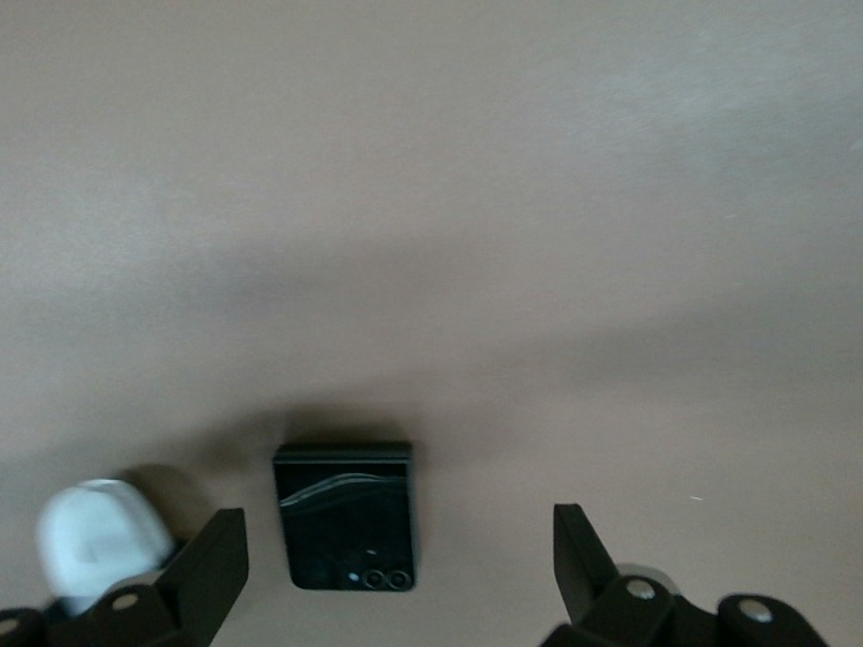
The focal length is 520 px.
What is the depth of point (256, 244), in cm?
25.2
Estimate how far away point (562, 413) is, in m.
0.261
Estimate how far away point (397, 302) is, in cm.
25.4
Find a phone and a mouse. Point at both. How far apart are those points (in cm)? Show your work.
Phone: at (344, 515), depth ≈ 26.1 cm
Mouse: at (92, 538), depth ≈ 25.7 cm
Gap in the image plane ≈ 12.6 cm
Depth gap = 26.1 - 25.7 = 0.4 cm
Straight-line distance = √(gap in the image plane² + depth gap²) = √(12.6² + 0.4²) = 12.6 cm
